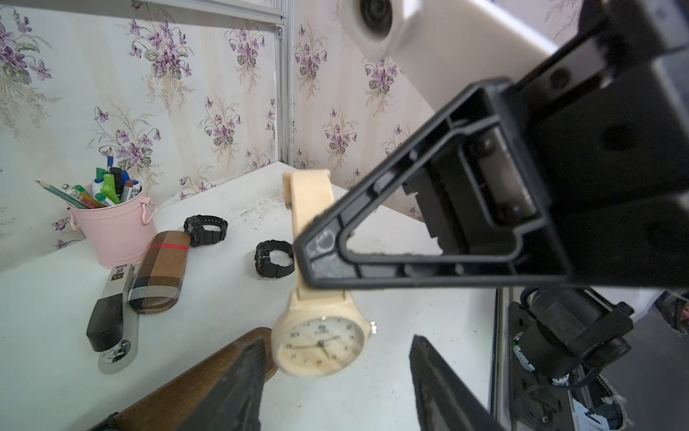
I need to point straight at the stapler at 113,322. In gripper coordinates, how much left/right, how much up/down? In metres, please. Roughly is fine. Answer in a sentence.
The sideways and vertical offset from the gripper's axis to the stapler at 113,322 is 0.27m left and 0.15m down.
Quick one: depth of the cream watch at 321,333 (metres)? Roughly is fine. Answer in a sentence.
In this image, the depth of the cream watch at 321,333 is roughly 0.07m.
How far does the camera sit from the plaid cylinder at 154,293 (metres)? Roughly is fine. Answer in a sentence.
From the lens, the plaid cylinder at 154,293 is about 0.35m away.
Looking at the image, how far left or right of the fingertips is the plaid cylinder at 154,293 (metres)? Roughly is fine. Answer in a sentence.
To line the gripper up with the plaid cylinder at 154,293, it needs to move 0.27m left.
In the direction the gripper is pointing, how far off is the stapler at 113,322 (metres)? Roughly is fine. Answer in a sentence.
The forward distance from the fingertips along the gripper's axis to the stapler at 113,322 is 0.14m.
